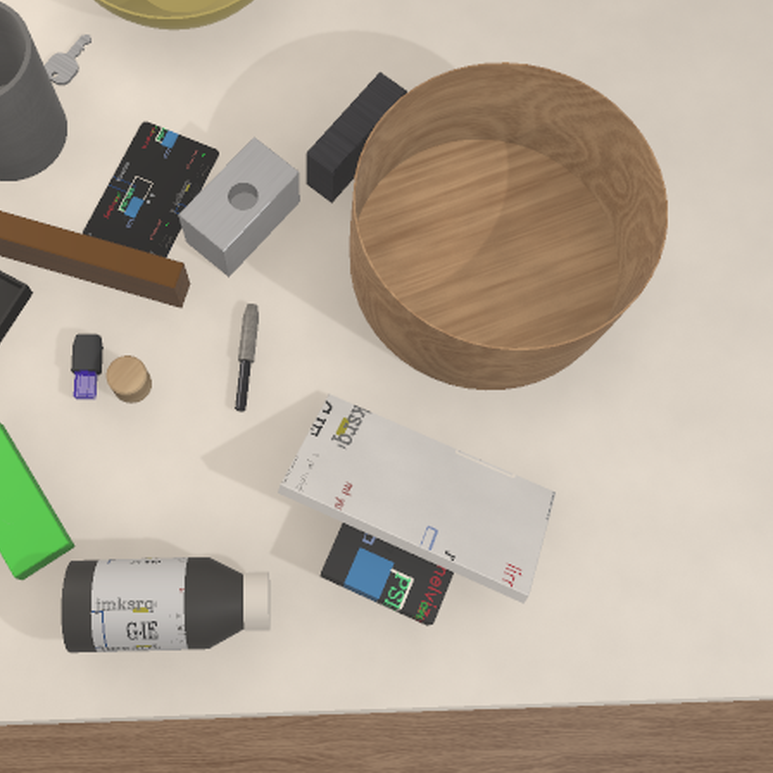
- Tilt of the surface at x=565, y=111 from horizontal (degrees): 89°
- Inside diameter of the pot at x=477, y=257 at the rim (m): 0.16 m
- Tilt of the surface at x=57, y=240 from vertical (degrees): 90°
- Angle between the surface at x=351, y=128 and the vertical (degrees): 90°
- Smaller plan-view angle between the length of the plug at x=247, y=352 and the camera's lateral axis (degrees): 86°
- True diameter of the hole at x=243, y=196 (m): 0.02 m
